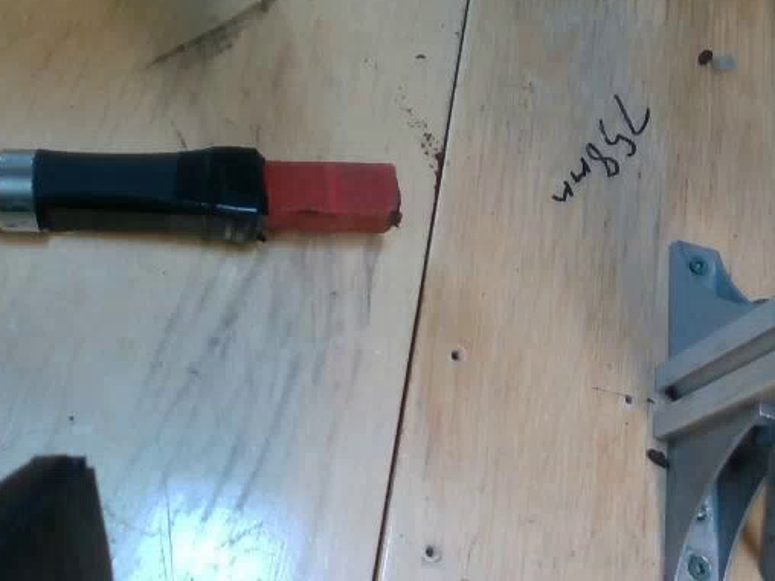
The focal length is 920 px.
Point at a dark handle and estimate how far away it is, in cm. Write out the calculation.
Pixel: (205, 192)
Endpoints: (34, 194), (264, 194)
Apparent span = 264 - 34 = 230 px
Actual span ≈ 7.2 cm
Depth = focal length × actual span / apparent span = 920 × 7.2 / 230 = 28.8 cm
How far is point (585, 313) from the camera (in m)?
0.360
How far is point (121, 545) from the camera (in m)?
0.280
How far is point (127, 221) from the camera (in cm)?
30.7
